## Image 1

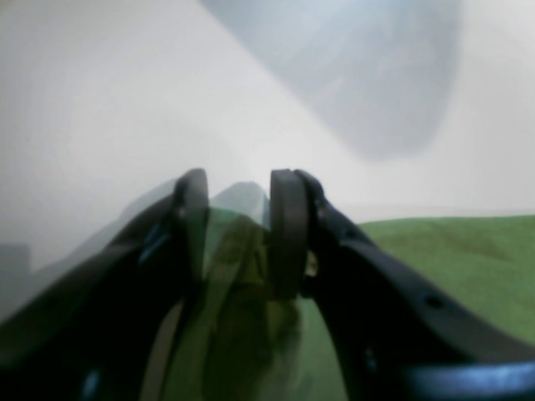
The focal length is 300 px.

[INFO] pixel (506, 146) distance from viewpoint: 0.16 m.
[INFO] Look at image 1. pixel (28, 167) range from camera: 0.09 m.
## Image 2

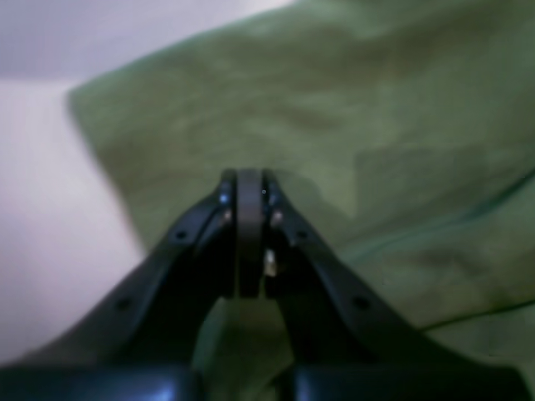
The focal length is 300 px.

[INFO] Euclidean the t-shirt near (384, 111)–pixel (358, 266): 0.06 m.
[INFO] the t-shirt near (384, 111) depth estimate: 0.12 m.
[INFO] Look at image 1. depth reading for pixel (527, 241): 0.16 m.
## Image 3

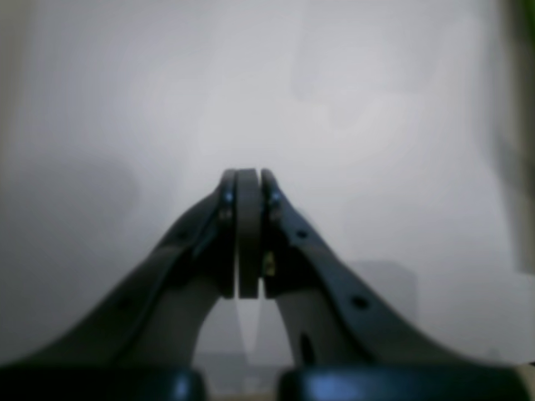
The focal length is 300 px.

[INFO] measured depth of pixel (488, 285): 0.18 m.
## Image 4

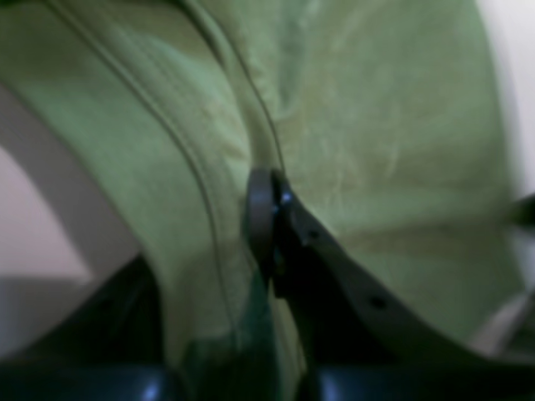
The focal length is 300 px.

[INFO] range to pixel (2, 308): 0.09 m.
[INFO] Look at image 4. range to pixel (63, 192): 0.10 m.
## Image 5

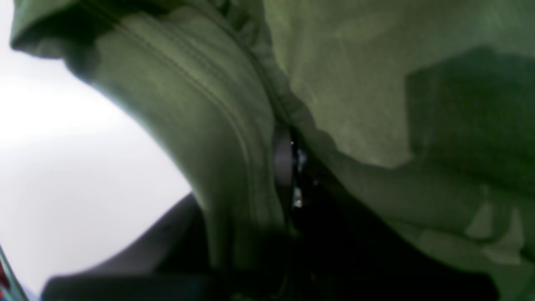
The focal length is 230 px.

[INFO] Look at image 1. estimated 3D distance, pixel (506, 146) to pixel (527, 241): 0.05 m.
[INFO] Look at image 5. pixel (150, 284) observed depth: 0.04 m.
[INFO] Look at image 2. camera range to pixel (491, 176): 0.12 m.
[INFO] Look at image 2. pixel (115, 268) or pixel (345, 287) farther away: Pixel (115, 268).
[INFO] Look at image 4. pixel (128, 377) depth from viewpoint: 0.04 m.
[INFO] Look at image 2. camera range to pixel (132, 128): 0.12 m.
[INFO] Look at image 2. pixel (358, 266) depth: 0.12 m.
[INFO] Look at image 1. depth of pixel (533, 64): 0.17 m.
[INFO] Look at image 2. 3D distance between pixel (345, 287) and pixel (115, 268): 0.10 m.
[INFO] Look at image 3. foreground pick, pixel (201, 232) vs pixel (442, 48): Pixel (201, 232).
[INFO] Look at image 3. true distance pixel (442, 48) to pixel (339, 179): 0.09 m.
